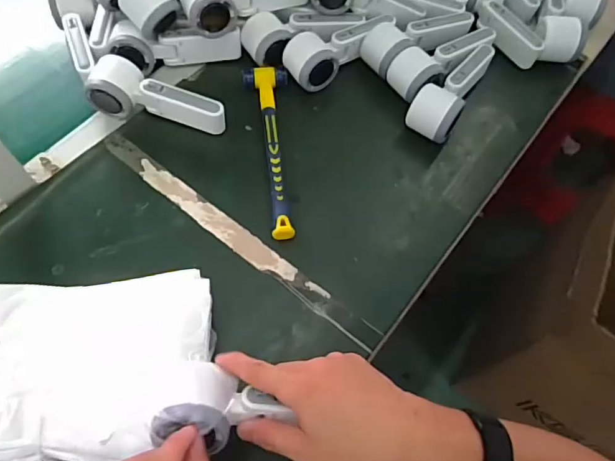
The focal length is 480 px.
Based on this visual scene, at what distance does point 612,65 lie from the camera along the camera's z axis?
928 mm

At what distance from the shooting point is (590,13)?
65.2 centimetres

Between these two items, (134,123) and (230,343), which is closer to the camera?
(230,343)

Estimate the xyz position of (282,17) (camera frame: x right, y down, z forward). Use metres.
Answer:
(-0.033, -0.281, 0.630)

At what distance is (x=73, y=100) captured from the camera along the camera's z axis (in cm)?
62.2

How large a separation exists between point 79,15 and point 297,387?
56.9 centimetres

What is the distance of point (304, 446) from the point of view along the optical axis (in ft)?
1.128

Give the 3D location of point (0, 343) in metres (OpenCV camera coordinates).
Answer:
(-0.261, 0.096, 0.406)

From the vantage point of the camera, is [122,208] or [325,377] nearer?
[325,377]

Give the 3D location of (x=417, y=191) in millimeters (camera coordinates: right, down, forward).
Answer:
(137, -48, 592)

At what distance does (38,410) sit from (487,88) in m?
0.620

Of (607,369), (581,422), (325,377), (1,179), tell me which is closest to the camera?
(325,377)

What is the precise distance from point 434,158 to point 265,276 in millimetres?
263

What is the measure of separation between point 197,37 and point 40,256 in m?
0.325

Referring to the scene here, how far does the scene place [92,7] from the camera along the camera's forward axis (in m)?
0.631

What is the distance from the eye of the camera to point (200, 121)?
0.576 meters

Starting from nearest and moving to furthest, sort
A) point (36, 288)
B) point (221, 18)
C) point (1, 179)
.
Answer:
point (36, 288) → point (1, 179) → point (221, 18)

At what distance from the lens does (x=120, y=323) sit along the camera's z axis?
0.435 metres

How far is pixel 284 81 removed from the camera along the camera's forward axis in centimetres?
61.8

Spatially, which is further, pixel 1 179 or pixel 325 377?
pixel 1 179

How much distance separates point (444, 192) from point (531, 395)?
59.6cm

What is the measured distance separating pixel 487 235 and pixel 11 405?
1224 millimetres

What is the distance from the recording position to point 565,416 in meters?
0.904
